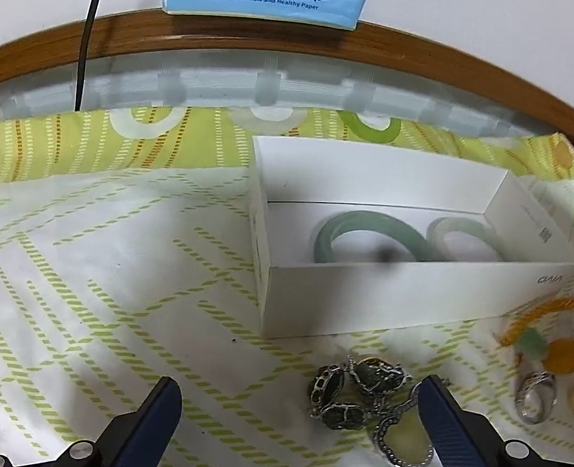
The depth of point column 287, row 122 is 26.6 centimeters.
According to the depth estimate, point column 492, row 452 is 5.8 centimeters from the camera.
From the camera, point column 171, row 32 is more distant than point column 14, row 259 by 9.5 centimeters.
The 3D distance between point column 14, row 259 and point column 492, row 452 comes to 22.8 centimeters.
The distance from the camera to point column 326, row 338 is 14.4 centimeters.
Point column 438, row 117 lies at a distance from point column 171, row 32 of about 29.4 centimeters.
